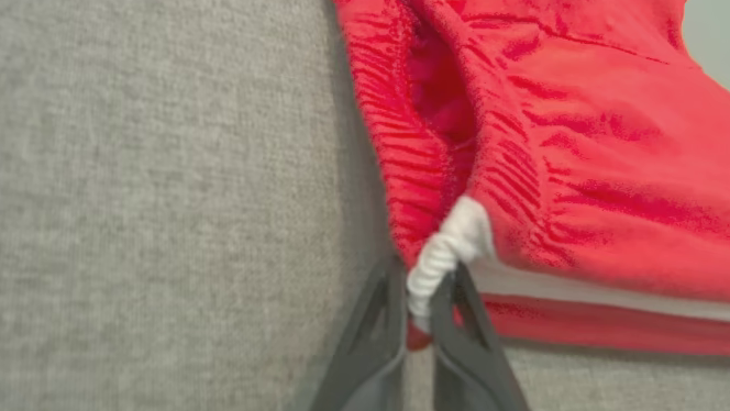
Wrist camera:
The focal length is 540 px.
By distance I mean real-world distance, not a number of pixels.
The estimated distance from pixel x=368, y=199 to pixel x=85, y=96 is 6.1 cm.
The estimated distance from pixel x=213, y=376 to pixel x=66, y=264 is 3.0 cm.
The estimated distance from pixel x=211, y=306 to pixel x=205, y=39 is 6.6 cm.
